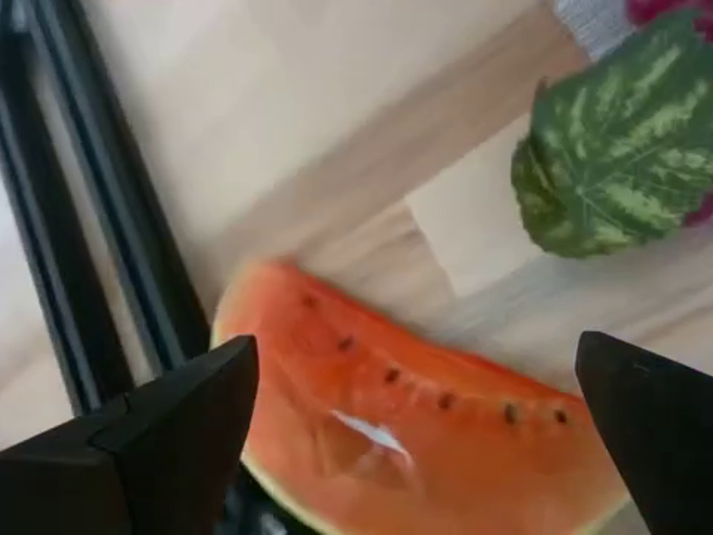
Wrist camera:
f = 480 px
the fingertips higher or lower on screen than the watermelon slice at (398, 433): Higher.
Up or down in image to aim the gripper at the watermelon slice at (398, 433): Down.
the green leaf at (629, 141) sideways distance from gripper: 4 cm right.
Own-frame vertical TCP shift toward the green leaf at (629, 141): Up.
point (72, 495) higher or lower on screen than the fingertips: Lower.
